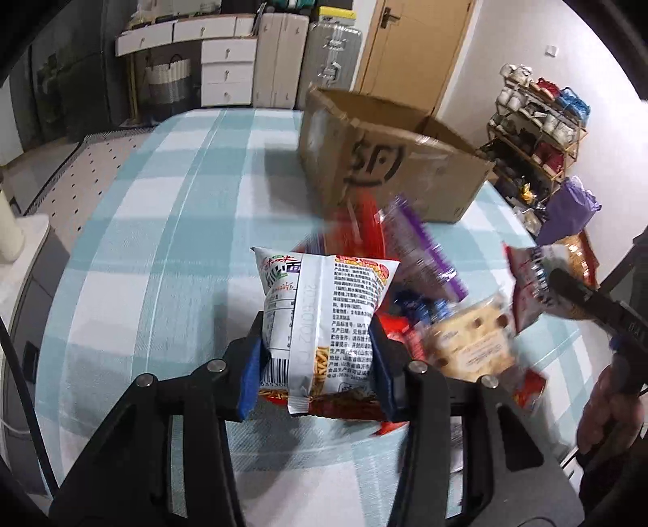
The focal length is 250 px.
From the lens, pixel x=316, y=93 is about 9.6 inches away.
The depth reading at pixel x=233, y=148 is 12.9 inches.
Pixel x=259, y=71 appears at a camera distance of 49.1 inches.
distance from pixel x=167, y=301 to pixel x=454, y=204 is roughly 12.5 inches
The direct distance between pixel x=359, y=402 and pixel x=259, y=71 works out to 67.8 inches.
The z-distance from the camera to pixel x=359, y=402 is 3.8 inches.
